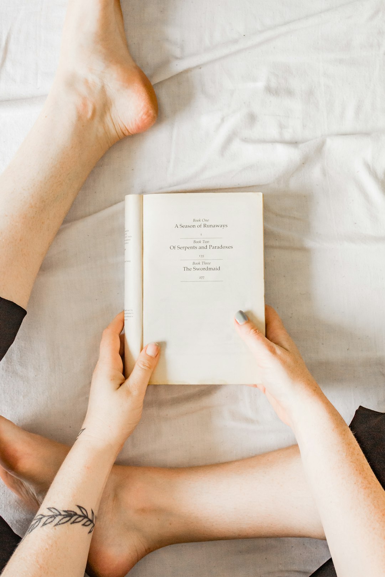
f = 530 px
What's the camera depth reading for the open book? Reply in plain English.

Maybe 25.4 inches.

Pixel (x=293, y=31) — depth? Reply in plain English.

Depth: 26.9 inches.

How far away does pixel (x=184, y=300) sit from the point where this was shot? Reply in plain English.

Maybe 25.4 inches.

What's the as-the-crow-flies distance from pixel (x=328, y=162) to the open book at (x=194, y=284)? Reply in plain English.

I'd say 9.3 inches.

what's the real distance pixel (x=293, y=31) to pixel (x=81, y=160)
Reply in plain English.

12.7 inches or so.

